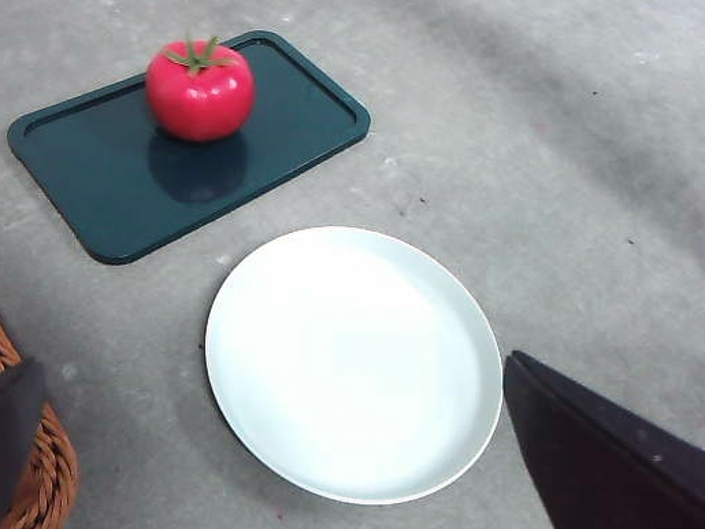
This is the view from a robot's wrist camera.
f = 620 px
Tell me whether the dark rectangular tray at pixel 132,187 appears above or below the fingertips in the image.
above
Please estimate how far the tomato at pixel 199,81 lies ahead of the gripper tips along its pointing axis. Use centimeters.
37.1 cm
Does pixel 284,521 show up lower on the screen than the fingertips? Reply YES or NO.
YES
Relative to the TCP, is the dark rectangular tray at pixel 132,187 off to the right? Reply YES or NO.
NO
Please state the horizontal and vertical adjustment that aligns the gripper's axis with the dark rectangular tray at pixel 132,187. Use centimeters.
11.1 cm left, then 6.8 cm down
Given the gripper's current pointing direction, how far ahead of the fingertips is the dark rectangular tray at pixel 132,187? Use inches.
13.6 in
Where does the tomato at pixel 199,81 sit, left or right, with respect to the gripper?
left
